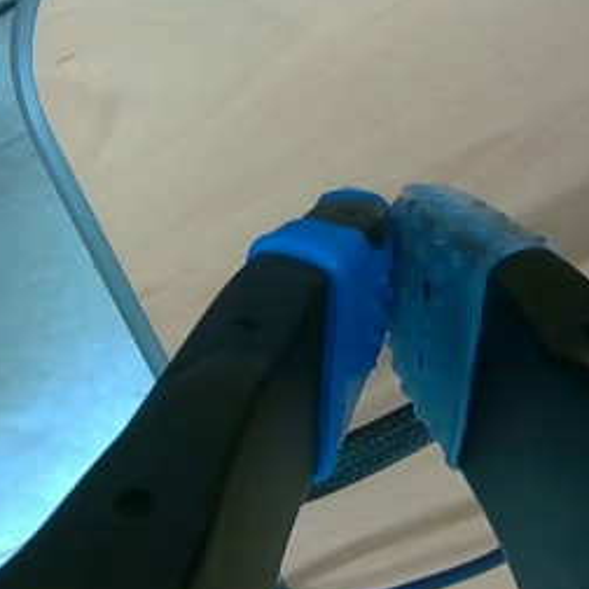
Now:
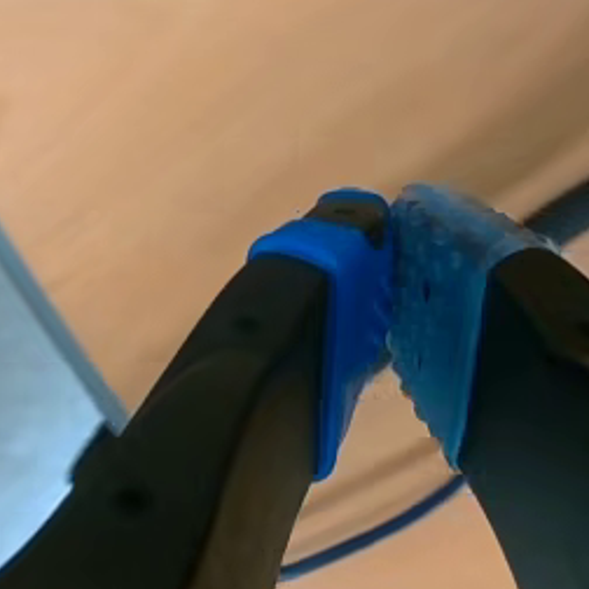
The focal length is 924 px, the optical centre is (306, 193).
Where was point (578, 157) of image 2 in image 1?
out of view
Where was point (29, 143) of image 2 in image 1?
[139, 143]
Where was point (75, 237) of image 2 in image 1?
[175, 244]
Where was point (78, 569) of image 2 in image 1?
on the gripper
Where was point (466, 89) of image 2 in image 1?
out of view
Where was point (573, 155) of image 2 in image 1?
out of view
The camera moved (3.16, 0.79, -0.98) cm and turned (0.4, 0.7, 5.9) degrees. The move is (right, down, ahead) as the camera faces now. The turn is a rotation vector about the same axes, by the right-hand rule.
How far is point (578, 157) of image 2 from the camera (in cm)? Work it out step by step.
Same point in image 1: out of view, so can't triangulate
Estimated depth ≈ 29.6 cm
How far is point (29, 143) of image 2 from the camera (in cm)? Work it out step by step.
Same point in image 1: (139, 143)
Lens distortion: small
With the camera's turn undone = (139, 143) rotated by (-0.4, -0.7, -5.9) degrees = (123, 167)
Disparity in x = 123 − 29 = 94 px
Pixels from centre = 123 − 306 = -183 px
Depth = (focal length × move right − pixels from centre × move ahead) ÷ disparity = (924 × 3.16 − (-183) × (-0.98)) ÷ 94 = (2919.84 − 179.34) ÷ 94 = 2740.5 ÷ 94 = 29.2 cm
